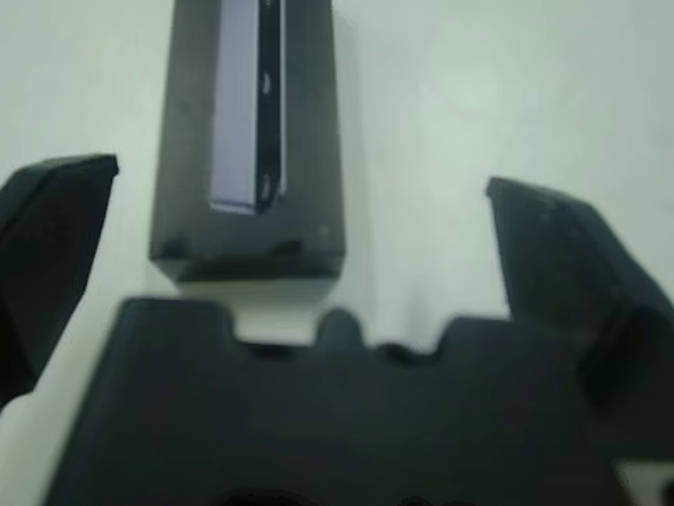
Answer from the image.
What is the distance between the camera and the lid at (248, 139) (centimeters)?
14.7 cm.

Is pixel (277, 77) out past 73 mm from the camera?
Yes.

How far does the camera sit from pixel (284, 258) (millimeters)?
140 mm.

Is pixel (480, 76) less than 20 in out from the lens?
Yes.

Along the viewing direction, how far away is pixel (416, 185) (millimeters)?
168 mm.

